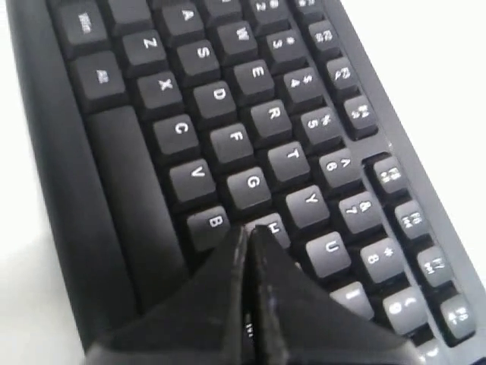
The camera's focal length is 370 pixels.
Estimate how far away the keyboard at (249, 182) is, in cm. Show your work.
Actual size ≈ 15.4 cm
Edge pixels: (42, 182), (430, 182)
Size in the image = 430 - 42 = 388 px
Distance from the camera = focal length × actual size / size in the image = 370 × 15.4 / 388 = 14.7 cm
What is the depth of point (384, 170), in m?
0.153
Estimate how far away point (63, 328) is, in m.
0.134
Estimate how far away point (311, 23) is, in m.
0.170
